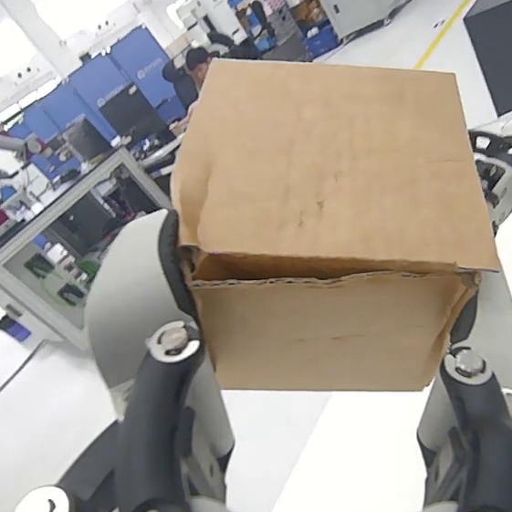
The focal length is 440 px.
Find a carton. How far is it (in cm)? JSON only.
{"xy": [336, 225], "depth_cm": 10.4}
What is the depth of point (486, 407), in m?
0.083
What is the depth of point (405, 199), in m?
0.110
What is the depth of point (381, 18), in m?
6.157
